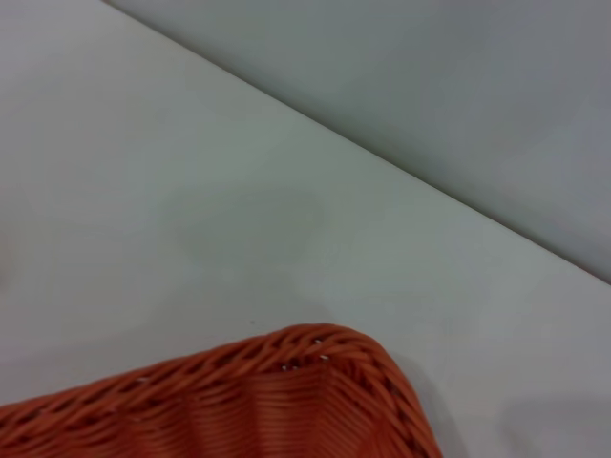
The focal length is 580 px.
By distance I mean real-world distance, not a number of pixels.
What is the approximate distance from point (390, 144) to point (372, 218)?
0.184ft

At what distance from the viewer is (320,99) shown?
0.401m

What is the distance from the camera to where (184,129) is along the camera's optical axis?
408 millimetres

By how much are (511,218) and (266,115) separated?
18.4 centimetres

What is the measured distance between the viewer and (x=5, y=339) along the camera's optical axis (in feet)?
1.018

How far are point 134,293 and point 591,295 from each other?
0.265 meters

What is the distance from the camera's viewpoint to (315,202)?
372mm

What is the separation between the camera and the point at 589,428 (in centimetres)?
30.0

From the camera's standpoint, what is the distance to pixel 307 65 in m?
0.383

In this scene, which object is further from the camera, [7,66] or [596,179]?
[7,66]

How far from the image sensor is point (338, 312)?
0.326m

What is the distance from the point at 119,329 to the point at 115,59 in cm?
23.5

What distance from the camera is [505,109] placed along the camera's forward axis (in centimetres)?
31.2

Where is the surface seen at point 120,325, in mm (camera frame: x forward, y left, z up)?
(316, 104, -52)

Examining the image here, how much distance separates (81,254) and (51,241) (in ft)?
0.070

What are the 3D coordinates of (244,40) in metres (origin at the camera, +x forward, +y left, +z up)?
(0.404, 0.047, 0.132)

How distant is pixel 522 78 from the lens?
293mm

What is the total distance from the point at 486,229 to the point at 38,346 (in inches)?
10.57

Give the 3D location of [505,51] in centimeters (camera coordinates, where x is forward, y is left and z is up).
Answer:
(28.7, -9.5, 8.8)
